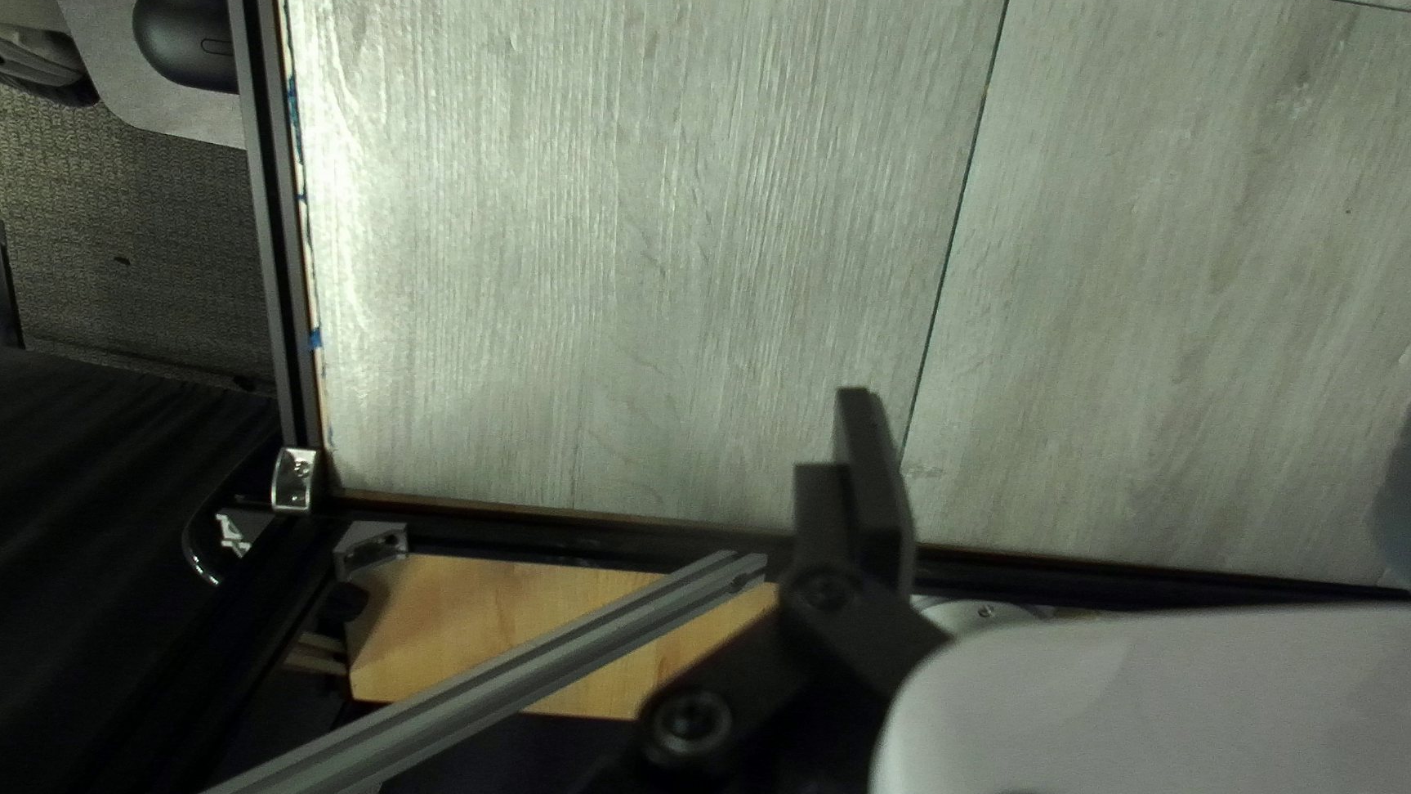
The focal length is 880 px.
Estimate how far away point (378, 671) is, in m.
0.55
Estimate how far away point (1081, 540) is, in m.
0.51
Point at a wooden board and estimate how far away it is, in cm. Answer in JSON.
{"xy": [1266, 213], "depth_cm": 42.7}
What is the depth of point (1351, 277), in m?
0.44
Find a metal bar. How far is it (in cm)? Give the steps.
Pixel: (346, 769)
Endpoints: (438, 684), (463, 738)
Apparent span = √((463 − 438)² + (738 − 684)²) = 60 px
Physical span ≈ 2.5 cm
Distance = focal length × physical span ÷ apparent span = 880 × 2.5 ÷ 60 = 36.7 cm
